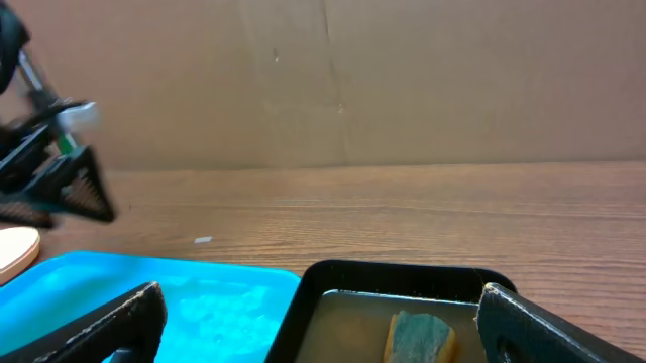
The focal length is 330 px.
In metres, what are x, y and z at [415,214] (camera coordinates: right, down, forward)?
(0.136, 0.049, 0.467)

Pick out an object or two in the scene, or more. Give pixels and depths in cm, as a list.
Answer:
- cardboard wall (333, 81): 58.8 cm
- sponge (419, 338): 25.2 cm

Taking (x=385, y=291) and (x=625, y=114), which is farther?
(x=625, y=114)

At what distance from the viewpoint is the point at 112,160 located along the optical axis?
868 mm

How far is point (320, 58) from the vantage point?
57.5 cm

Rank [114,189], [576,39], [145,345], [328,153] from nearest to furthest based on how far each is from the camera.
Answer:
[145,345]
[576,39]
[328,153]
[114,189]

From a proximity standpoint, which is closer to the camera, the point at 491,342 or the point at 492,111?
the point at 491,342

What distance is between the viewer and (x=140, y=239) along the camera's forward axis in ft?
1.713

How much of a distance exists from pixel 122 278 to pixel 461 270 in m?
0.414

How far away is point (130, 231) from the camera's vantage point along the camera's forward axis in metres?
0.549

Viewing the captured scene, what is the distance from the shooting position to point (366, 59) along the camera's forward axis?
1.821ft

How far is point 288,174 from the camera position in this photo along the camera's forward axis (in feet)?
2.198

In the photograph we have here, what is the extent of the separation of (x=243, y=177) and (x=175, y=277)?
30.4cm

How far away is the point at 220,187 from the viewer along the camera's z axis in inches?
26.29

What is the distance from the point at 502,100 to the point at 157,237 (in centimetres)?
59.5

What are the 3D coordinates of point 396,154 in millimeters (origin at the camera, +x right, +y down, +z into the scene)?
(145, -48, 624)

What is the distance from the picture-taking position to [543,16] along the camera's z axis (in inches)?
18.12

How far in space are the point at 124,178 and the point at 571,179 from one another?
923mm
